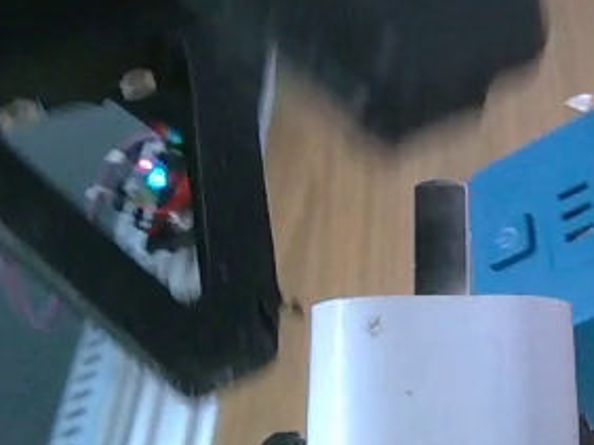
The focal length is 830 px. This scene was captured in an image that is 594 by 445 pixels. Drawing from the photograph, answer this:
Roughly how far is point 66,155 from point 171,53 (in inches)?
22.47

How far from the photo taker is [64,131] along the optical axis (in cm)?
72.8

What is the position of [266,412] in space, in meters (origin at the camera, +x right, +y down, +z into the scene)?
(-0.012, 0.083, 0.372)

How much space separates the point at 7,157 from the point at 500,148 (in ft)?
0.862

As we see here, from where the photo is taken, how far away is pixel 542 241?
19.0 cm

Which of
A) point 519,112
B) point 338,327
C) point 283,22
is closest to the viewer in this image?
point 283,22

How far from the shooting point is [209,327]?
0.121 meters

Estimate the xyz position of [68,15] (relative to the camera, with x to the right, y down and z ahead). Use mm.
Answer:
(-36, -33, 139)

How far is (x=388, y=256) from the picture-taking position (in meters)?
0.369

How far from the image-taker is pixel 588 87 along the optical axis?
33.4 cm

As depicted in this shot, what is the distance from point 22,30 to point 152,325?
0.052m

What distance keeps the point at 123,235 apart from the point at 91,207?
69 mm

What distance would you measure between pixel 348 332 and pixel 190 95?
0.233 feet

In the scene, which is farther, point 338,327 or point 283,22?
point 338,327

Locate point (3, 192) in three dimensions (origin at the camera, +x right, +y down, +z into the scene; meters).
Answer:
(-0.040, -0.004, 0.123)

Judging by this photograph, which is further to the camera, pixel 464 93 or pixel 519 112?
pixel 519 112

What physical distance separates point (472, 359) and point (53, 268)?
2.66 inches

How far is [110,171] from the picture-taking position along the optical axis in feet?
2.031

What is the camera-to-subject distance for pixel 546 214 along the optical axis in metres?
0.193

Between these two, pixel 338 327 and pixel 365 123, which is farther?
pixel 338 327

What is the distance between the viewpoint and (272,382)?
380 millimetres

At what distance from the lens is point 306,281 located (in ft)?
1.316

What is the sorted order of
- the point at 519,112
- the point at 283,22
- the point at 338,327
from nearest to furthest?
the point at 283,22 < the point at 338,327 < the point at 519,112
